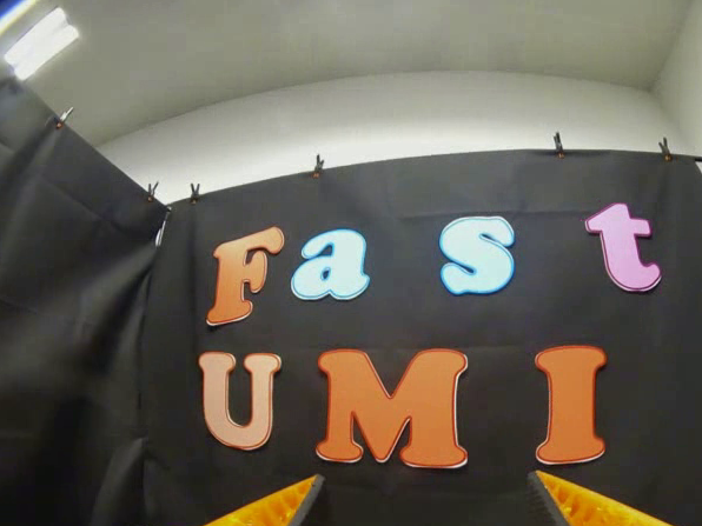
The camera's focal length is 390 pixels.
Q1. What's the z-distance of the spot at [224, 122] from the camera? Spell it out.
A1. two hundred sixty centimetres

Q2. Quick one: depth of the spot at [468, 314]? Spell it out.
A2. eighty-five centimetres

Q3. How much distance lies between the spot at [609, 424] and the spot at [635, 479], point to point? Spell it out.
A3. sixteen centimetres

